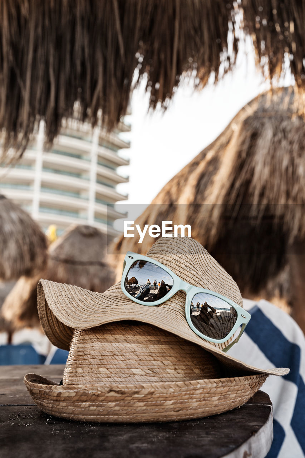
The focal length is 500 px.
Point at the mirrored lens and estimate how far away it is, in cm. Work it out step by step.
Pixel: (147, 281)
Edges: (126, 276), (171, 287)
Apparent span = sqrt((171 - 126)^2 + (287 - 276)^2) = 46 px
Physical span: about 5.0 cm
Depth = focal length * physical span / apparent span = 500 * 5.0 / 46 = 54.3 cm
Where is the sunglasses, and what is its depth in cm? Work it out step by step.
Pixel: (197, 299)
Edges: (123, 267), (242, 331)
Apparent span = sqrt((242 - 123)^2 + (331 - 267)^2) = 135 px
Physical span: about 14.5 cm
Depth = focal length * physical span / apparent span = 500 * 14.5 / 135 = 53.7 cm
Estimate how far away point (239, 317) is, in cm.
53.3
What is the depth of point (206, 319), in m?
0.52
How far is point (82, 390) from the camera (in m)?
0.44
